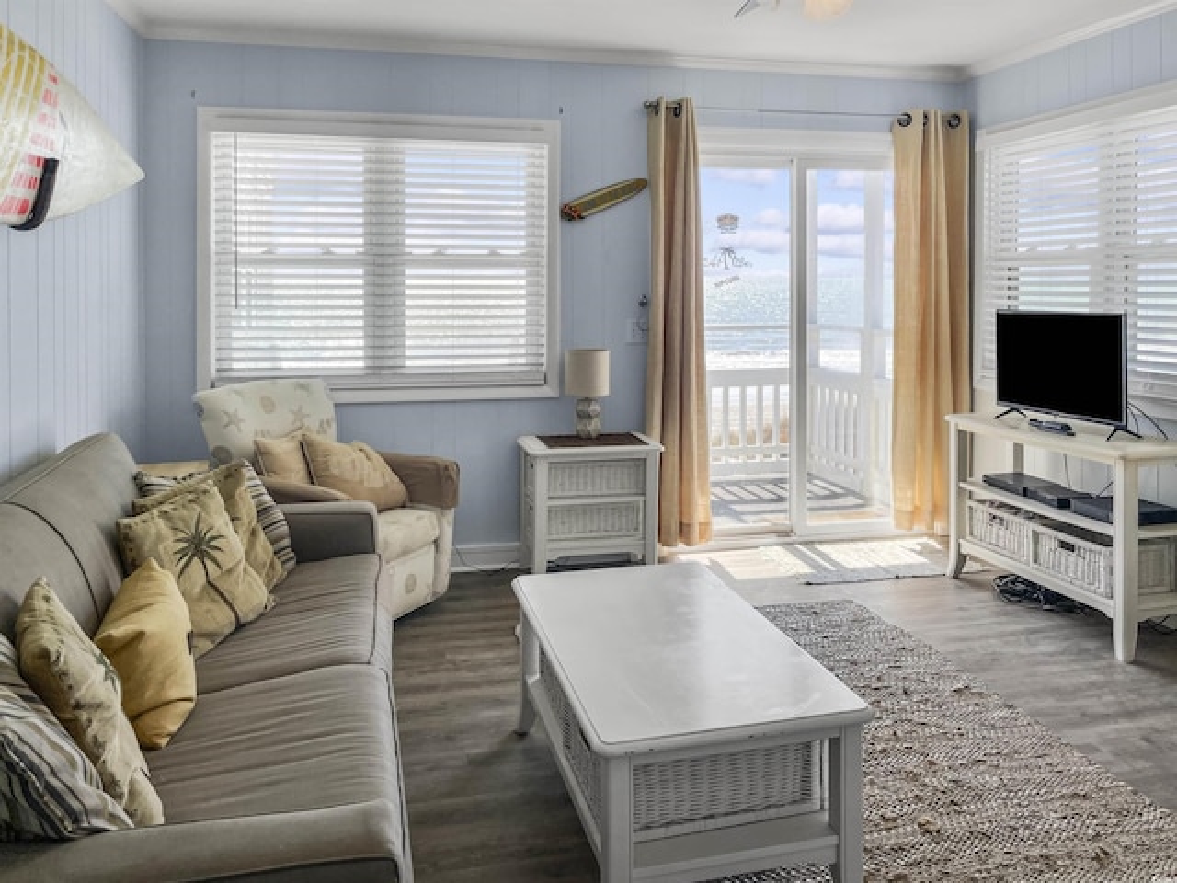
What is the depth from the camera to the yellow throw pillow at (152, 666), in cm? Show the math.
Edge pixels: (122, 581), (184, 723)
Actual size across the view ~ 32.1 cm
Size in the image = sqrt((184 - 122)**2 + (723 - 581)**2) = 155 px
Focal length ~ 1010 px
Distance from the camera = focal length * actual size / size in the image = 1010 * 32.1 / 155 = 209.2 cm
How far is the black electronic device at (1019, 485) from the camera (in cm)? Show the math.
Edge pixels: (981, 477), (1056, 484)
Actual size across the view ~ 33.2 cm
Size in the image = sqrt((1056 - 981)**2 + (484 - 477)**2) = 75 px
Distance from the camera = focal length * actual size / size in the image = 1010 * 33.2 / 75 = 447.1 cm
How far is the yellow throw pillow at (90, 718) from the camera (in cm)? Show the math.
Edge pixels: (17, 616), (164, 817)
Actual size across the view ~ 40.5 cm
Size in the image = sqrt((164 - 17)**2 + (817 - 616)**2) = 249 px
Distance from the camera = focal length * actual size / size in the image = 1010 * 40.5 / 249 = 164.3 cm
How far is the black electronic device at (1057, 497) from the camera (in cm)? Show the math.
Edge pixels: (1026, 490), (1088, 495)
Actual size across the view ~ 25.6 cm
Size in the image = sqrt((1088 - 1026)**2 + (495 - 490)**2) = 62 px
Distance from the camera = focal length * actual size / size in the image = 1010 * 25.6 / 62 = 417.0 cm
